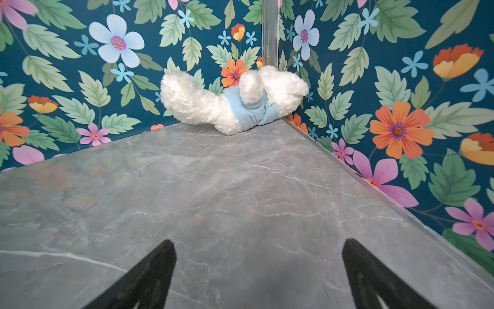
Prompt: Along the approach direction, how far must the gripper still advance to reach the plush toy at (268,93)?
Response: 31.0 cm from the fingertips.

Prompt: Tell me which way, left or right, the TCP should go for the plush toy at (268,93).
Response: I'm going with right.

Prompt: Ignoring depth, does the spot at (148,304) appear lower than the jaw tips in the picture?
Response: Yes.

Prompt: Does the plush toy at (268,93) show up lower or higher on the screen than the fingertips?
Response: The plush toy at (268,93) is higher in the image.

